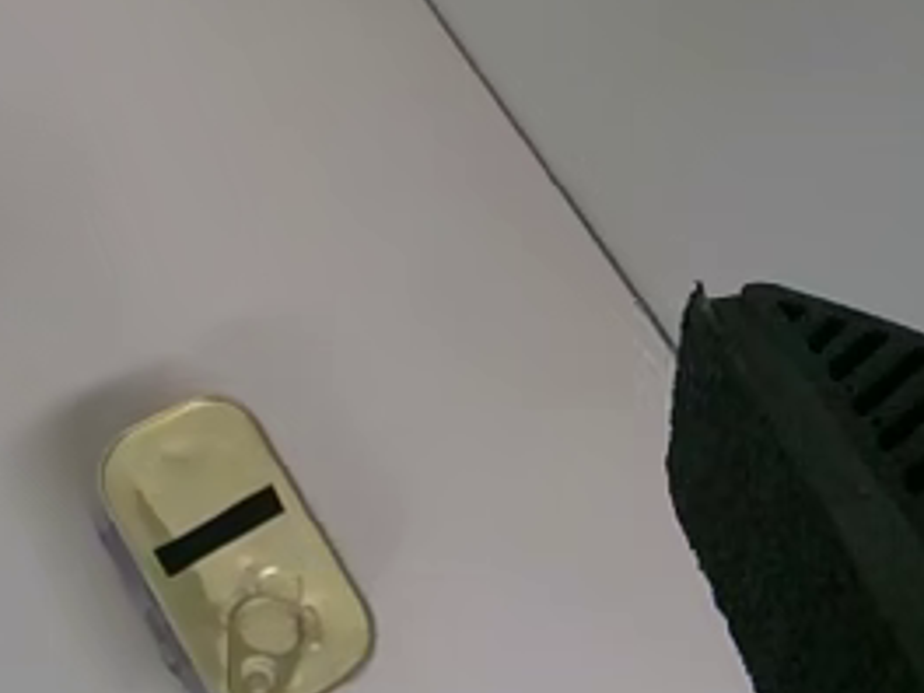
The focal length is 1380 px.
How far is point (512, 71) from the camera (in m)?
0.567
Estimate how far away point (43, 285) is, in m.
0.500
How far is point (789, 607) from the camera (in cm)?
9.1
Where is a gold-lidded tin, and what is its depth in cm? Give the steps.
Location: (253, 607)
Edges: (143, 610), (310, 515)
Span in the image = sqrt((310 - 143)**2 + (610 - 515)**2) = 192 px
Real span ~ 5.9 cm
Distance from the camera = focal length * real span / span in the image = 1380 * 5.9 / 192 = 42.4 cm
